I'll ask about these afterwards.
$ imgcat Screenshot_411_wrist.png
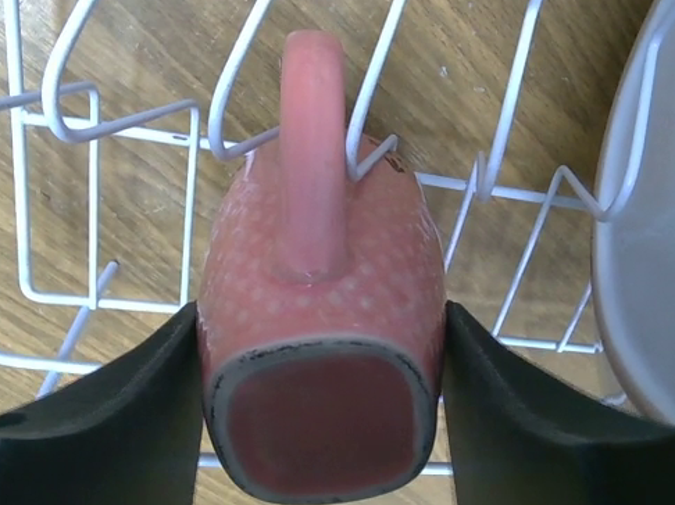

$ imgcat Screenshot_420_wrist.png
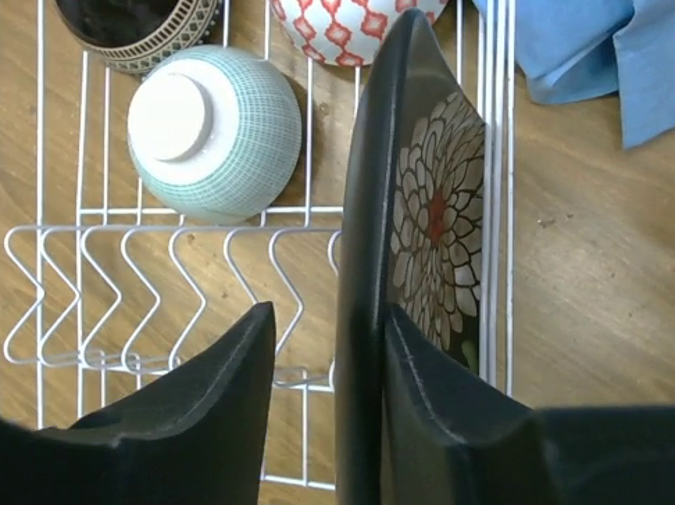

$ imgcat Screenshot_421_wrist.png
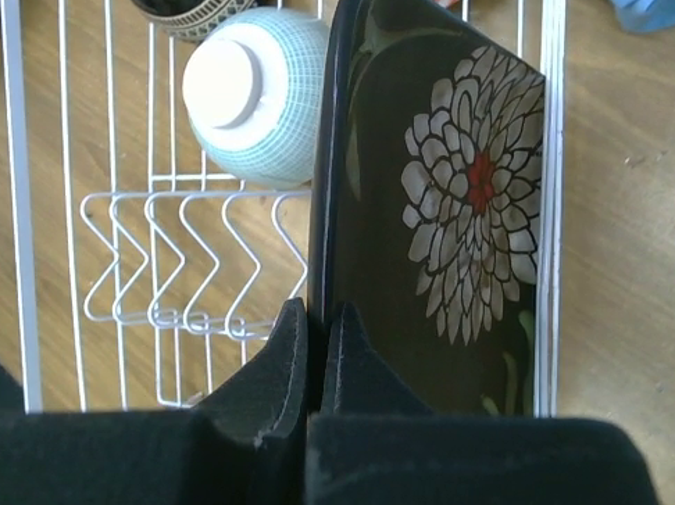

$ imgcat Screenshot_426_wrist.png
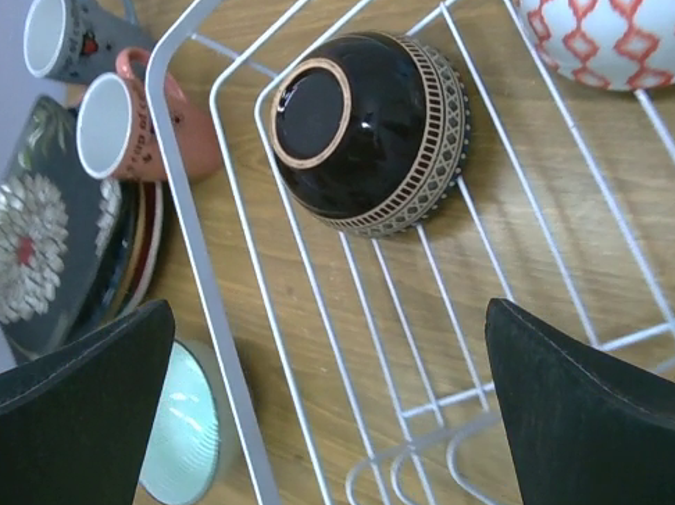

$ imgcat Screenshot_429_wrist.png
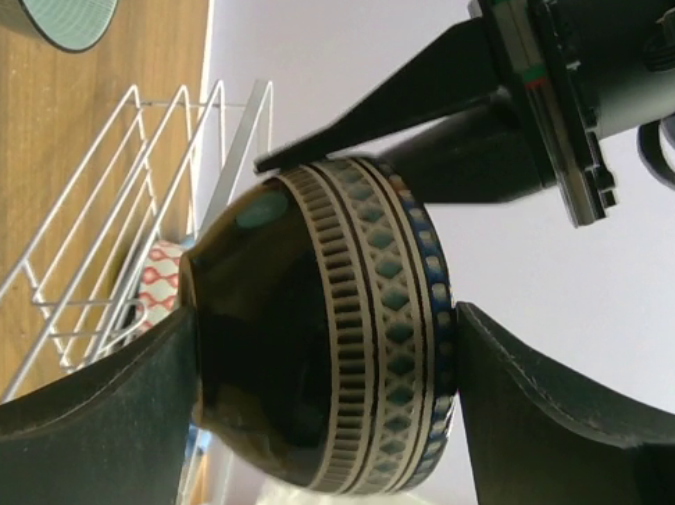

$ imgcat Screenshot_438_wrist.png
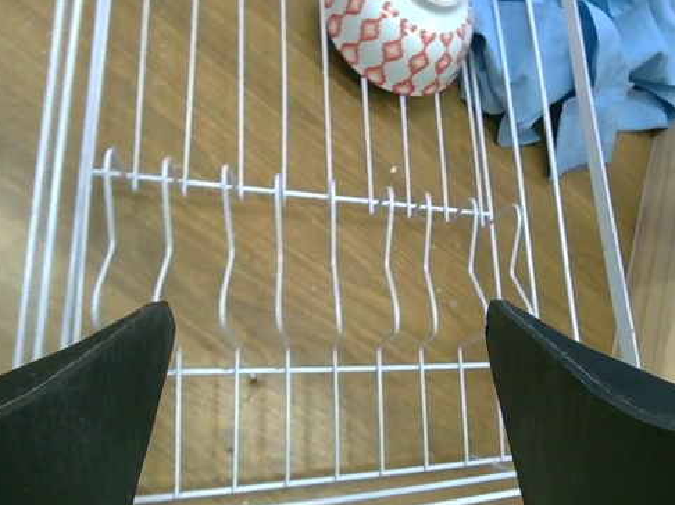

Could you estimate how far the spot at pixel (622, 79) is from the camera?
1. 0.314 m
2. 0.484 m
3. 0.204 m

2

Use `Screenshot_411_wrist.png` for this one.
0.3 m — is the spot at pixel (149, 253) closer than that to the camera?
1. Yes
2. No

1

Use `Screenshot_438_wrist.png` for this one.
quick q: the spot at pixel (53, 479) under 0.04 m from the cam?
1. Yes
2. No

2

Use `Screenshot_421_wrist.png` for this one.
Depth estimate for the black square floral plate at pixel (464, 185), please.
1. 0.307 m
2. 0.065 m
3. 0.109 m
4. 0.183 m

4

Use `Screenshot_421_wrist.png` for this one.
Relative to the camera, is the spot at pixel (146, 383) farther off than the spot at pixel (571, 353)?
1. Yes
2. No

1

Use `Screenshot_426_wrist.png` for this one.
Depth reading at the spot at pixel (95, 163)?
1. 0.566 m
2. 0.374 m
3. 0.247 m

2

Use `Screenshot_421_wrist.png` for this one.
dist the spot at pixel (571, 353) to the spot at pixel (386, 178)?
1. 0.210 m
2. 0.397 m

1

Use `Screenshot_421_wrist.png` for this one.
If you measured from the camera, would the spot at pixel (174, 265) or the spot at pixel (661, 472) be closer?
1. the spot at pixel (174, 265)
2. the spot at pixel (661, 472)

2

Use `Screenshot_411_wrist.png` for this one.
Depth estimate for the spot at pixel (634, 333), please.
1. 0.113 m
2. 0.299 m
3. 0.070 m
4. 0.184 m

1

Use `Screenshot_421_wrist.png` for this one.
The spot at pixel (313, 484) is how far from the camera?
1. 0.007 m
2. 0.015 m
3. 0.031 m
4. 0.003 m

3

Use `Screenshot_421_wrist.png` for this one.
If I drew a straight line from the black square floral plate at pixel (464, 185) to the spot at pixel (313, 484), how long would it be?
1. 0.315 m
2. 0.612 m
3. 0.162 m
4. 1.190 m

3

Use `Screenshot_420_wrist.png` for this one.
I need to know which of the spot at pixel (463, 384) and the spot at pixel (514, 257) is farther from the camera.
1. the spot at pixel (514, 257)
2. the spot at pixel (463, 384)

1

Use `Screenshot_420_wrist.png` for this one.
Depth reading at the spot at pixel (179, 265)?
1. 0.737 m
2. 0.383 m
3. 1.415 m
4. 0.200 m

2

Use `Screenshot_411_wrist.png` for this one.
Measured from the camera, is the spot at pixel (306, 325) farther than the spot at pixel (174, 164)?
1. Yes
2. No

2

